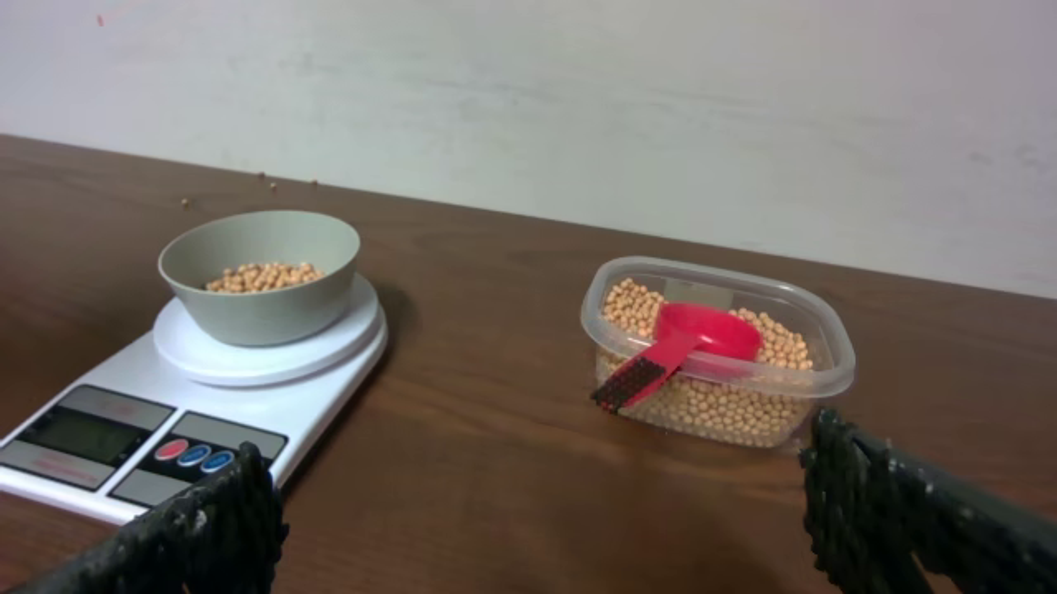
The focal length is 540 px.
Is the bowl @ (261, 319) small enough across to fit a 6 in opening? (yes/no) Yes.
